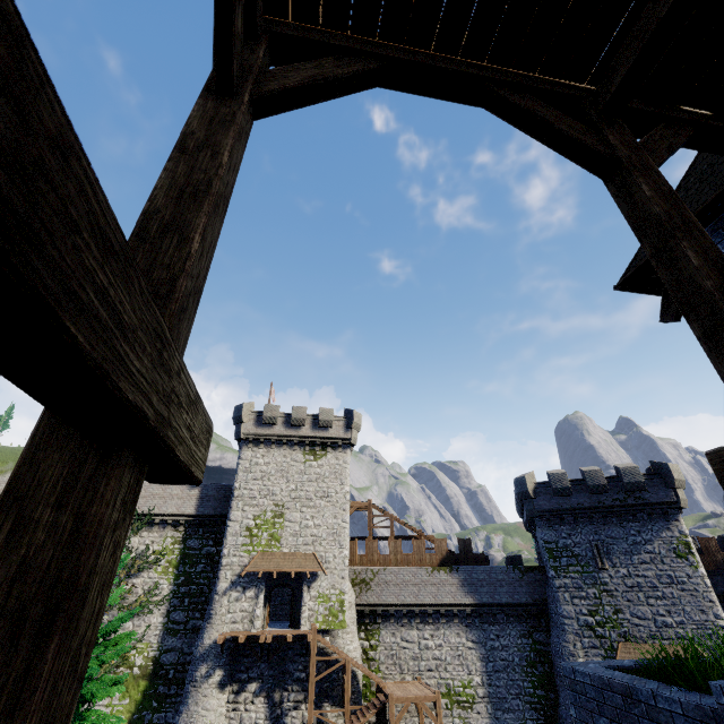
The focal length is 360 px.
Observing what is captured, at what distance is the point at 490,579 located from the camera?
29.3m

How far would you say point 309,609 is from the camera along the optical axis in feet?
88.0

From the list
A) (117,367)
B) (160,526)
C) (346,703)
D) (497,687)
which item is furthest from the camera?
(160,526)

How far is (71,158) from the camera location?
2.32ft

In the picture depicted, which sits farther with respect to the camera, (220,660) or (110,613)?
(110,613)

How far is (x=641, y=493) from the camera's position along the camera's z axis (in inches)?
1088

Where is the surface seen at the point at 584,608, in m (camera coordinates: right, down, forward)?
(15.95, 17.65, 25.97)

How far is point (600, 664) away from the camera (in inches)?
269

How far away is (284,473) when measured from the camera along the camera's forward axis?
31.5 meters

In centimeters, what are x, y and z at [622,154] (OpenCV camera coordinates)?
(252, -201, 350)

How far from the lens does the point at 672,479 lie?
2706cm

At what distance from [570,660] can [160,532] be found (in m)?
32.3

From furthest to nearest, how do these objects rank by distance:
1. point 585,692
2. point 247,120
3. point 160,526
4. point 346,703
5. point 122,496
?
point 160,526 > point 346,703 > point 585,692 > point 247,120 > point 122,496

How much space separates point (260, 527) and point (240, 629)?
21.7 ft

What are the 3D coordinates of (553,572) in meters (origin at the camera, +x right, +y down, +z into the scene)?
(14.58, 16.05, 27.53)

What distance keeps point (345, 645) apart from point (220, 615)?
9.20m

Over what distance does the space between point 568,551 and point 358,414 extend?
20.1 m

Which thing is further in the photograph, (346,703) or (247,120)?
(346,703)

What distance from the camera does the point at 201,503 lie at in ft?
103

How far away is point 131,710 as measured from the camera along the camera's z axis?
24656 millimetres

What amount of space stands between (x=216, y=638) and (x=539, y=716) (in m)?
23.1

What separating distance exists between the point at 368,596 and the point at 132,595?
1823 cm

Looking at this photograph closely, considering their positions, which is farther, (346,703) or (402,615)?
(402,615)
